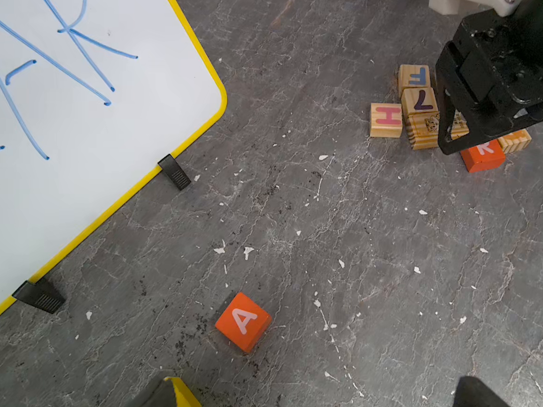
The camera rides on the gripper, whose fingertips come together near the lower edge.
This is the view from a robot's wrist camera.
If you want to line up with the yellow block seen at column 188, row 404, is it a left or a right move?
left

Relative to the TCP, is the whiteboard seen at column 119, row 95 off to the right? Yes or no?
no

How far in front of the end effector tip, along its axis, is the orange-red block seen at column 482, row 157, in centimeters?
21.5

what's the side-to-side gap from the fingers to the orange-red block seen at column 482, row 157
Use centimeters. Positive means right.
15.0

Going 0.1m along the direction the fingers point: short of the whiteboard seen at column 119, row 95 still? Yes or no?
yes

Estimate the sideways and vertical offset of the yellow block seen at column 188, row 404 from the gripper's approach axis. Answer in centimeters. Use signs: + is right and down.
(-8.4, 10.8)

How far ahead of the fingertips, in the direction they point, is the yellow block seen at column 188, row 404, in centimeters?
7.4

